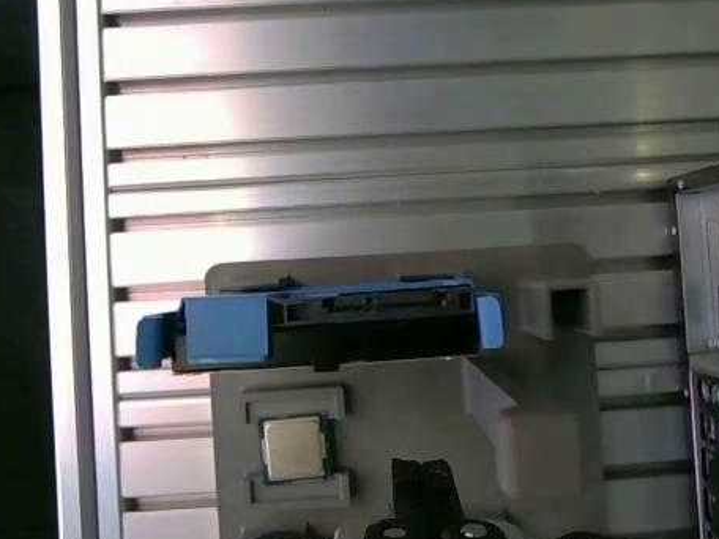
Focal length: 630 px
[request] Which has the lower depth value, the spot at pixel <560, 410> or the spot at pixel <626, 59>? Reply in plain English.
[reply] The spot at pixel <560, 410> is closer to the camera.
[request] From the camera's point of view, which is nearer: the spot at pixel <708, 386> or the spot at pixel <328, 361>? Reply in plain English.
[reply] The spot at pixel <328, 361> is nearer.
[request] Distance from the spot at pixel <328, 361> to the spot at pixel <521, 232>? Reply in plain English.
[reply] Just about 0.191 m.
